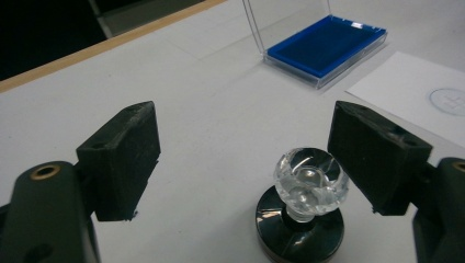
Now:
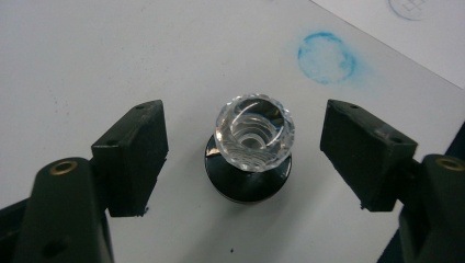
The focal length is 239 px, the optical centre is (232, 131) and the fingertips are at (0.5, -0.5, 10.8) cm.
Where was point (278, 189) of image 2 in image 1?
[331, 255]
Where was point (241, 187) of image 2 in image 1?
[292, 245]
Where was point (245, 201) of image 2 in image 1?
[294, 261]
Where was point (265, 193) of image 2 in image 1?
[318, 255]
